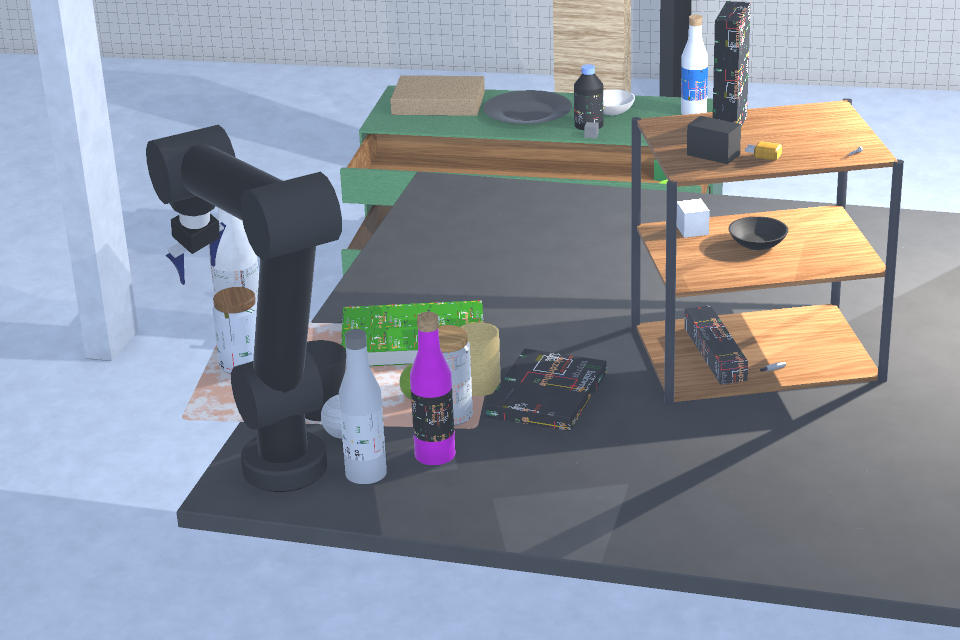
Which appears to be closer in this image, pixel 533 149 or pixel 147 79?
pixel 533 149

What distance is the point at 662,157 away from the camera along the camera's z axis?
2819 mm

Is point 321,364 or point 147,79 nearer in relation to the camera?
point 321,364

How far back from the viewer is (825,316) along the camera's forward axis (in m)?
3.122

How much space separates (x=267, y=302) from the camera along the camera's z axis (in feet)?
8.394

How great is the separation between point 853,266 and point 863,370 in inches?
7.19

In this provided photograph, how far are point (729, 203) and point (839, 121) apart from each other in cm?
63.2

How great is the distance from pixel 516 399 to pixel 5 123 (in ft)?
10.653

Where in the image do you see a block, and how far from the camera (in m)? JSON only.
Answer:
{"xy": [713, 139], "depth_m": 2.785}

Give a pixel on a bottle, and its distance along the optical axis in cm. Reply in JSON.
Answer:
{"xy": [361, 414], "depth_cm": 269.2}

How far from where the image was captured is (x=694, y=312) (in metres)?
3.074

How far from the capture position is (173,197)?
2698 millimetres

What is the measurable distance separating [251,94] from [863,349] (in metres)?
3.187

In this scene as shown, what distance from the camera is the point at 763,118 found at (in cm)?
293.5

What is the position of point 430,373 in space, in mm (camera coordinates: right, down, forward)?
(-71, 76, 2718)

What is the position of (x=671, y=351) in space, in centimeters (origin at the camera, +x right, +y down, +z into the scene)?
(28.8, 4.7, 286.5)

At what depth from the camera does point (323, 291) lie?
466.8cm

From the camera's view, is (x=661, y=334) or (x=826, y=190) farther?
(x=826, y=190)

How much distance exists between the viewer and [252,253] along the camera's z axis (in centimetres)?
303.7
